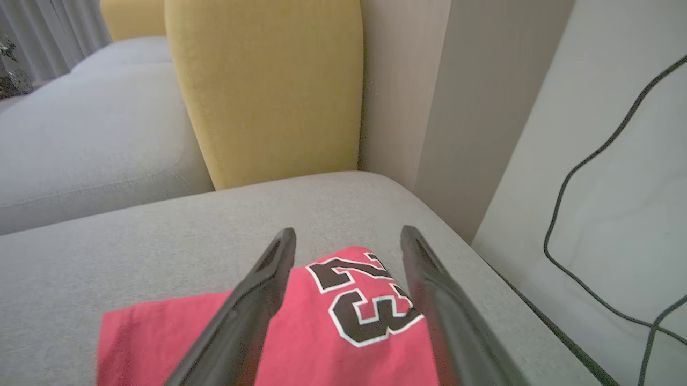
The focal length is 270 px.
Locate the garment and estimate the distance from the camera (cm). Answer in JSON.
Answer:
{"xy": [333, 322], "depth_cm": 17.7}

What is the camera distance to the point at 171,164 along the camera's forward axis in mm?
509

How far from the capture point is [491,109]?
0.445 m

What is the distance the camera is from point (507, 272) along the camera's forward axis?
61.8 centimetres

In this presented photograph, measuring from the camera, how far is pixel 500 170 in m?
0.568

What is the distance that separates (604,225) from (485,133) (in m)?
0.244

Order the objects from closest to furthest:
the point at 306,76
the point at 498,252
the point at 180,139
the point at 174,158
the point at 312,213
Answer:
the point at 312,213 → the point at 306,76 → the point at 174,158 → the point at 180,139 → the point at 498,252

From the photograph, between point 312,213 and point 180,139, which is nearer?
point 312,213

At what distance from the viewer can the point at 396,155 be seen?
494 millimetres

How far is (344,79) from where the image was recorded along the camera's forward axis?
18.26 inches

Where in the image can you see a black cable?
[573,172]

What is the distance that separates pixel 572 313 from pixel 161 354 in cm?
66.3

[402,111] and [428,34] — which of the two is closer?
[428,34]

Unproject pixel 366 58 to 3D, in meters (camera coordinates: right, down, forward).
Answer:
(0.042, -0.286, 0.477)

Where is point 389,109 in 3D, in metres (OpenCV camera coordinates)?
(0.083, -0.189, 0.469)

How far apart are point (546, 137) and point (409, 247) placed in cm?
53.6

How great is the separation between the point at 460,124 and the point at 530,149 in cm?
19.2

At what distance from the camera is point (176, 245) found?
0.278 m

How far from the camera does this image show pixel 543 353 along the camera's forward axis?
0.693 ft
